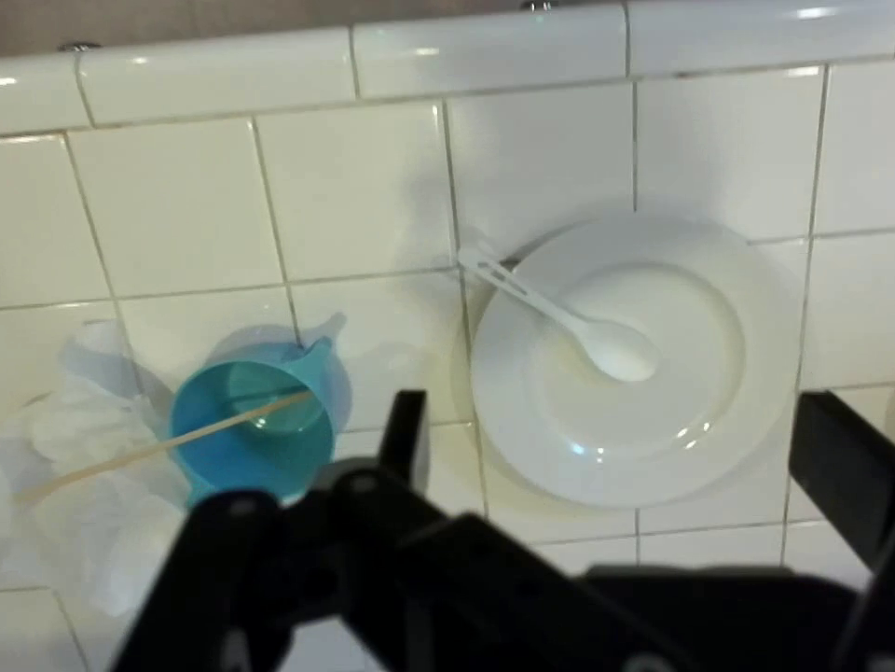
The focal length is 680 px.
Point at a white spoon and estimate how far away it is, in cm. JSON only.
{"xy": [620, 349], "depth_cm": 43.9}
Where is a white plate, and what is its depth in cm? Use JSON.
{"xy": [768, 345], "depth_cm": 44.2}
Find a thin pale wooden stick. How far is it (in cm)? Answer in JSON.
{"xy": [167, 445], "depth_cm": 39.7}
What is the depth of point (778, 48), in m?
0.39
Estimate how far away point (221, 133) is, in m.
0.40
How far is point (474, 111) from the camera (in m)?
0.40
